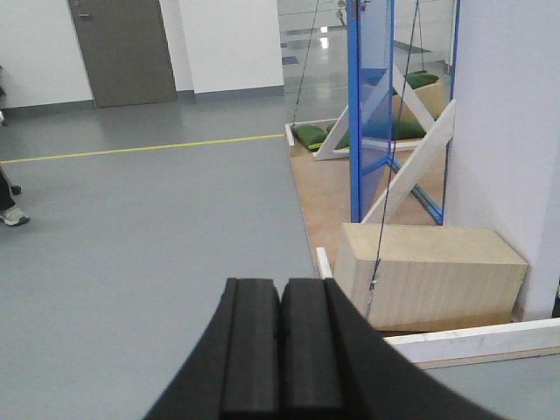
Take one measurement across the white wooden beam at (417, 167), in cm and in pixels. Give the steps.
Actual span ≈ 8.7 cm
Edges: (407, 160), (424, 173)
Span in the image = √((424 - 407)² + (173 - 160)²) = 21 px
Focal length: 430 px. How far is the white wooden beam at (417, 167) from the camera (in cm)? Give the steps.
Depth = focal length × actual span / span in the image = 430 × 8.7 / 21 = 178.1 cm
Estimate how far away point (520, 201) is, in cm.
125.0
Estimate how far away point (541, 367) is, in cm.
121.9
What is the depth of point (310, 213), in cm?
216.4
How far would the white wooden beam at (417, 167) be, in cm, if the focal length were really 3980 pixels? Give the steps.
Depth = focal length × actual span / span in the image = 3980 × 8.7 / 21 = 1648.9 cm
